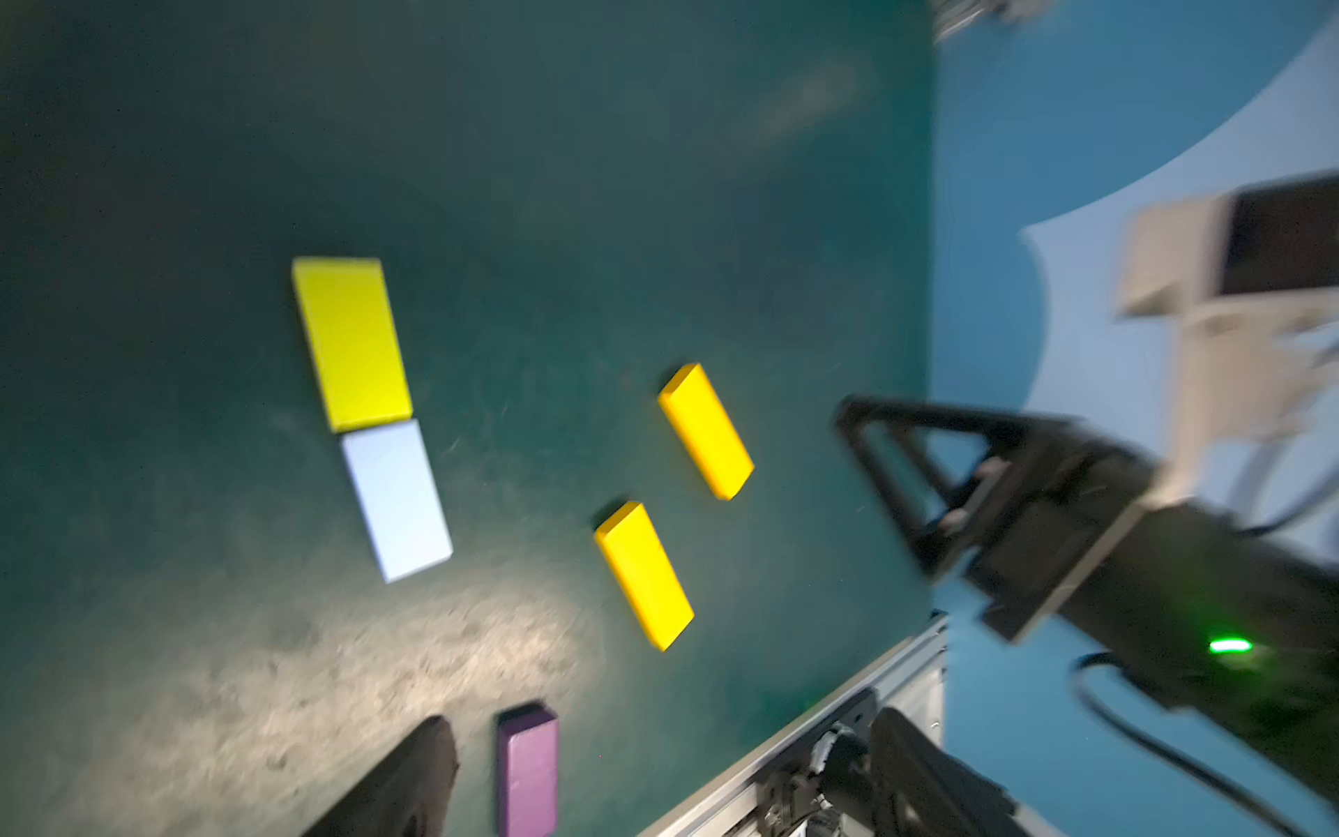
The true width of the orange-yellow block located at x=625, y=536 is 34 millimeters.
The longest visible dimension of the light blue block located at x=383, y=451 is 61 millimeters.
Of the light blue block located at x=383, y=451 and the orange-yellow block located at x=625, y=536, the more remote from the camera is the orange-yellow block.
